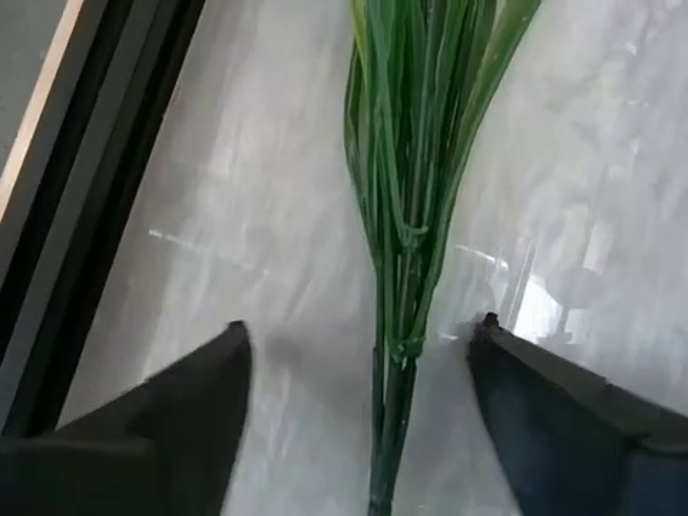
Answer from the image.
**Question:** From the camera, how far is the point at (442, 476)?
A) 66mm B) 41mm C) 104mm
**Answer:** C) 104mm

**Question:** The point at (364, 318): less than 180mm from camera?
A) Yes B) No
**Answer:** A) Yes

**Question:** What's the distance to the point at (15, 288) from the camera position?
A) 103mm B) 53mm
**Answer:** A) 103mm

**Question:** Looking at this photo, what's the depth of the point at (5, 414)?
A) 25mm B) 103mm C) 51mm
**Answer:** B) 103mm

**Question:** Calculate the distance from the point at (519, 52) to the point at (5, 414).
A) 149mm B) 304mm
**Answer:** A) 149mm

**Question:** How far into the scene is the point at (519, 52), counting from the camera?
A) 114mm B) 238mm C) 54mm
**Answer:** A) 114mm

